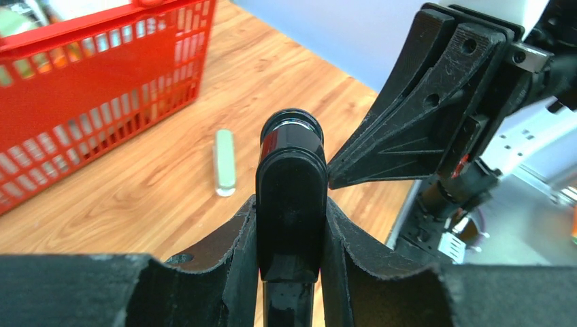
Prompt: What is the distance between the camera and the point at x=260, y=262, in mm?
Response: roughly 120 mm

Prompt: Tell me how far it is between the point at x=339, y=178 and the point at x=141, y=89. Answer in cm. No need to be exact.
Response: roughly 36 cm

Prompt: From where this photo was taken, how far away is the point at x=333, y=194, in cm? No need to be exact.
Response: roughly 53 cm

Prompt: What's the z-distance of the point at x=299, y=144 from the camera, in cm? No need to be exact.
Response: roughly 11 cm

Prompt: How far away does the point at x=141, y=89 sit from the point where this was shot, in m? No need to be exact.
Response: roughly 0.43 m

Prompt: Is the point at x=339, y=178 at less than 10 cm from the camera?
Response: no

